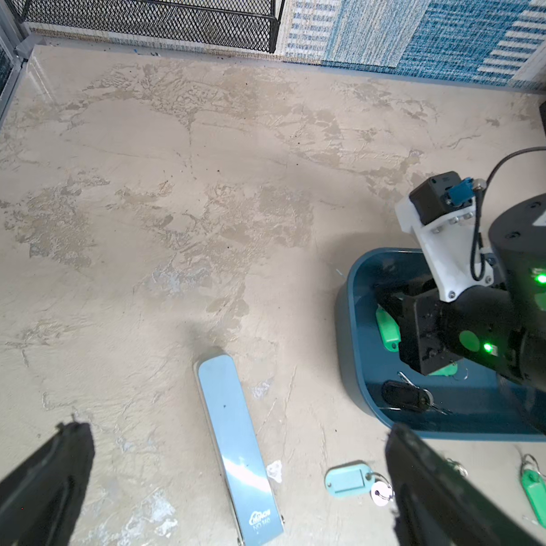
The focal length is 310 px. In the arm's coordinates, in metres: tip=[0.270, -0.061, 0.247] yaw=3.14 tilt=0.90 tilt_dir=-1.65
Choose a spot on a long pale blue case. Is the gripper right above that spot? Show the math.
Long pale blue case: at (237, 448)
Spot straight below the gripper: (219, 422)
Gap right in the image ≈ 0.014 m
Gap up in the image ≈ -0.018 m
Image right, in the arm's axes = (cos(yaw), sin(yaw)) = (cos(3.14), sin(3.14)) = (-1.000, 0.002)
Image up, in the arm's axes = (-sin(yaw), cos(yaw)) = (-0.002, -1.000)
Move = gap right × image right + gap up × image up = 0.014 × (-1.000, 0.002) + (-0.018) × (-0.002, -1.000) = (-0.014, 0.018) m
New position = tip + move = (0.270, -0.061) + (-0.014, 0.018) = (0.256, -0.043) m
Distance to move = √((-0.014)² + 0.018²) = 0.023 m
Lined up (within 0.02 m)? 0.023 ≥ 0.02, so no
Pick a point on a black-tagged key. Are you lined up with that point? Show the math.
Black-tagged key: at (407, 395)
Spot straight below the gripper: (219, 422)
Gap right in the image ≈ 0.200 m
Gap up in the image ≈ 0.021 m
Image right, in the arm's axes = (cos(yaw), sin(yaw)) = (cos(3.14), sin(3.14)) = (-1.000, 0.002)
Image up, in the arm's axes = (-sin(yaw), cos(yaw)) = (-0.002, -1.000)
Move = gap right × image right + gap up × image up = 0.200 × (-1.000, 0.002) + 0.021 × (-0.002, -1.000) = (-0.200, -0.021) m
New position = tip + move = (0.270, -0.061) + (-0.200, -0.021) = (0.070, -0.082) m
Distance to move = √((-0.200)² + (-0.021)²) = 0.201 m
Lined up (within 0.02 m)? 0.201 ≥ 0.02, so no
